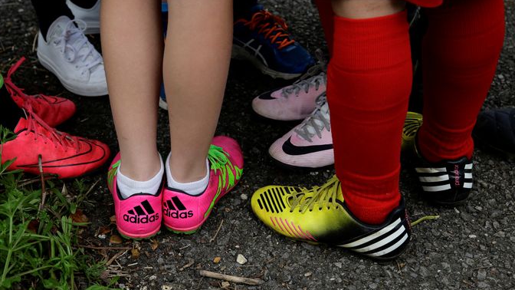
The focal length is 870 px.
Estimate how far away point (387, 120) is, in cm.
112.8
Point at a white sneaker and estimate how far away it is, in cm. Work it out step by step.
Position in the image: (73, 58)
Endpoints: (50, 25), (99, 95)
Apparent span = sqrt((99 - 50)^2 + (95 - 25)^2) = 85 px
Real span ≈ 15.9 cm
Distance from the camera = focal length * real span / apparent span = 870 * 15.9 / 85 = 162.7 cm
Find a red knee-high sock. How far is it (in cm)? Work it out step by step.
Position in the image: (369, 110)
Endpoints: (367, 222), (373, 18)
Apparent span = sqrt((373 - 367)^2 + (222 - 18)^2) = 204 px
Real span ≈ 26.5 cm
Distance from the camera = focal length * real span / apparent span = 870 * 26.5 / 204 = 113.0 cm
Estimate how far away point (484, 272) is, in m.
1.289
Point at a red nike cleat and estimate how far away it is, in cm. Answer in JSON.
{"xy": [39, 149], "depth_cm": 140.3}
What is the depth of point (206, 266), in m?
1.311
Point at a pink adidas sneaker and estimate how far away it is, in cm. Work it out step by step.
Position in the image: (218, 187)
Endpoints: (171, 229), (239, 146)
Apparent span = sqrt((239 - 171)^2 + (229 - 146)^2) = 107 px
Real span ≈ 16.8 cm
Distance from the camera = focal length * real span / apparent span = 870 * 16.8 / 107 = 136.6 cm
